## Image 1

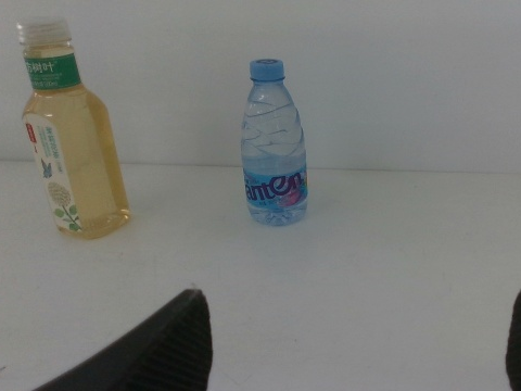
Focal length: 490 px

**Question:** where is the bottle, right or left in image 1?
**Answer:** Left

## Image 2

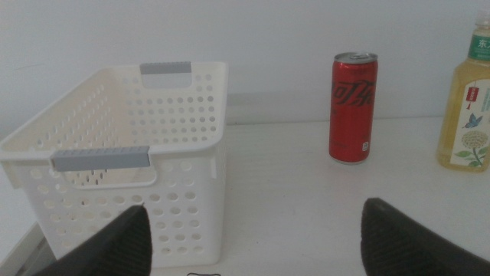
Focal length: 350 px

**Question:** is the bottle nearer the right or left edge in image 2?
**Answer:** Right

